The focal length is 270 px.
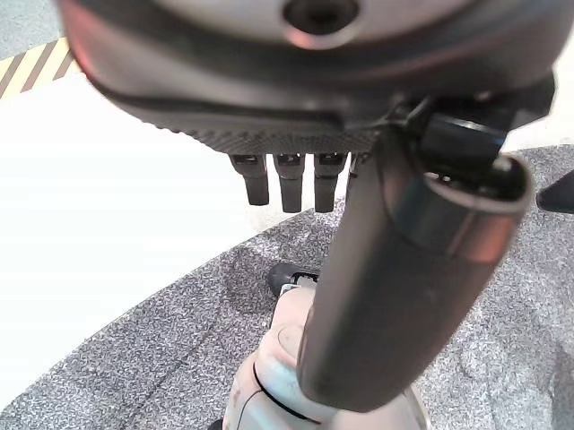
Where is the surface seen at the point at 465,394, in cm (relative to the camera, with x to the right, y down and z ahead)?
(30.1, 31.0, 49.7)

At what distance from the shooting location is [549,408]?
1.689 feet

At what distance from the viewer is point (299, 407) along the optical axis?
15.3 cm

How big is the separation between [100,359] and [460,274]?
0.569 m

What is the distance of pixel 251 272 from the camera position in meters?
0.487

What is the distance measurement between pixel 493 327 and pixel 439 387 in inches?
6.11

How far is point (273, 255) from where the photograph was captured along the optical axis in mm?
494

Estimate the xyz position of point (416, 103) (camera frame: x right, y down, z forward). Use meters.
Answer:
(0.022, -0.023, 0.052)

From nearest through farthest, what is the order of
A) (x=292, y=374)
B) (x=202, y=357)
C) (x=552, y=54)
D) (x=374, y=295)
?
(x=552, y=54), (x=374, y=295), (x=292, y=374), (x=202, y=357)

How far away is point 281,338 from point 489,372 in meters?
0.528

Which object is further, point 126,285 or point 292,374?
point 126,285

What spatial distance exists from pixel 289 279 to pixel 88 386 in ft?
1.211

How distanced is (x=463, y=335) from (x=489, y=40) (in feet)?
1.931

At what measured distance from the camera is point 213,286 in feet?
1.564

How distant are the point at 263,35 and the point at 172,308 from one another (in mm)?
503

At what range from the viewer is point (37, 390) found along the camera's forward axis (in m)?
0.428

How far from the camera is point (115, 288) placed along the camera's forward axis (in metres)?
0.465

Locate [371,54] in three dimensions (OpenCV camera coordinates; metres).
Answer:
(0.012, -0.029, 0.046)

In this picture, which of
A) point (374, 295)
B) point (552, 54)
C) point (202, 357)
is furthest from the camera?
point (202, 357)

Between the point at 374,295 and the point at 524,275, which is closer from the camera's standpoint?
the point at 374,295

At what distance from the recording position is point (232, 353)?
0.468 metres

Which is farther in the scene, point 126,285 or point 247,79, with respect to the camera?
point 126,285

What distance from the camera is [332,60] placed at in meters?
0.047
